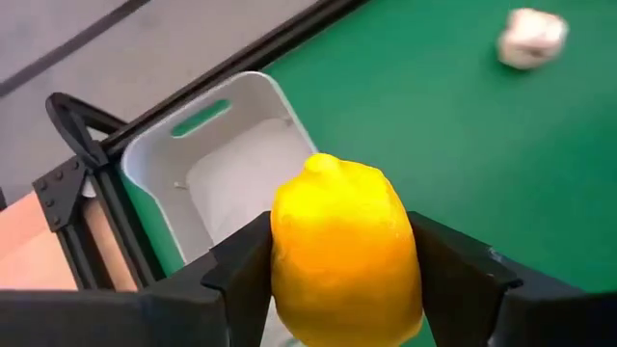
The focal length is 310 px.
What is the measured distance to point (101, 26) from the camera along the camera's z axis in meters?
1.357

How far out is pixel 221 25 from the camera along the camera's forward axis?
1.272 metres

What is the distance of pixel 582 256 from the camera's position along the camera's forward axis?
26.1 centimetres

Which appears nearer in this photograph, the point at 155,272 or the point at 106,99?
the point at 155,272

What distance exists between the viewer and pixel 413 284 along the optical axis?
8.7 centimetres

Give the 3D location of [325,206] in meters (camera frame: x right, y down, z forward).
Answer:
(0.004, 0.008, 0.087)

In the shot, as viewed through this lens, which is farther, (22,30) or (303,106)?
(22,30)

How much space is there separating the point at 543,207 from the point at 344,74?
219 millimetres

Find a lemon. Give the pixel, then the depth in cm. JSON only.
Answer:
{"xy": [344, 252], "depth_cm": 8.3}

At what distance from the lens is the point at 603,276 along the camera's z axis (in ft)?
0.843

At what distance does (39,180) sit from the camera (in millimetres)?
322

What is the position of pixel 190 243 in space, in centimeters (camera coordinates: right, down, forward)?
(-10.5, 5.8, 27.1)

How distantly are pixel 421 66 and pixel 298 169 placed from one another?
158 millimetres

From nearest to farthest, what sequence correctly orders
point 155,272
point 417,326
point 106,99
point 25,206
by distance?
point 417,326, point 155,272, point 25,206, point 106,99

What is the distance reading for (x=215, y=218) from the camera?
1.021 ft

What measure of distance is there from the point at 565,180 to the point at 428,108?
0.134 metres

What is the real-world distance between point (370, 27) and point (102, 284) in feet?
1.228

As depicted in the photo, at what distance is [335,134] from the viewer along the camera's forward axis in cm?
30.8
